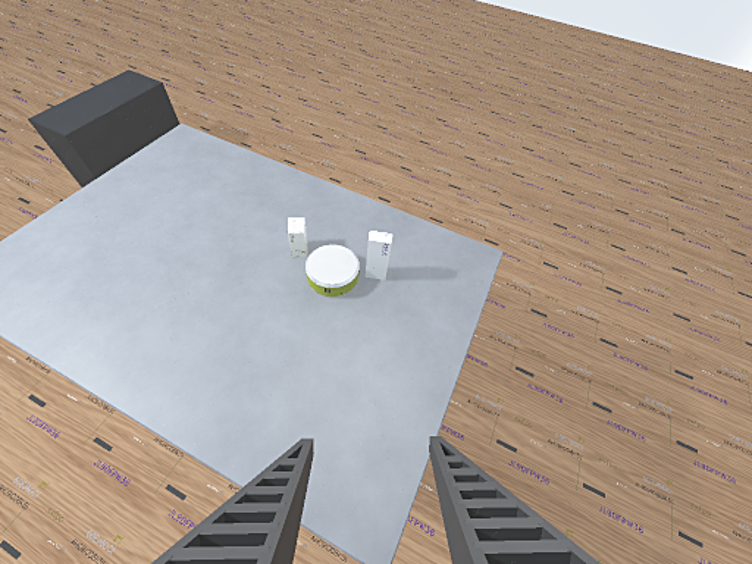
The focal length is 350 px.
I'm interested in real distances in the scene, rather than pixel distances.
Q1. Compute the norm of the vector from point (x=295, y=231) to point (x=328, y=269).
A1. About 7.9 centimetres.

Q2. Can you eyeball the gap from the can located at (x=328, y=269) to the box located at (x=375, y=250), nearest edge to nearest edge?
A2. About 1.1 centimetres.

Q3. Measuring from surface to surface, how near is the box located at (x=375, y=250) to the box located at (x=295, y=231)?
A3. About 10.4 centimetres.

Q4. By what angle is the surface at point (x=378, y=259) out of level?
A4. About 90 deg.

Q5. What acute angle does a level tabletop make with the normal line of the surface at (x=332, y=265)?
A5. About 90 deg.

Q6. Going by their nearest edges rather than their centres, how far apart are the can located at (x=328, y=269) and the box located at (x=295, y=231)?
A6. About 1.7 centimetres.

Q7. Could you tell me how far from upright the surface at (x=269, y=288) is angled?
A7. About 90 deg.

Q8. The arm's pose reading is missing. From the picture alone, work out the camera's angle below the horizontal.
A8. About 56 deg.

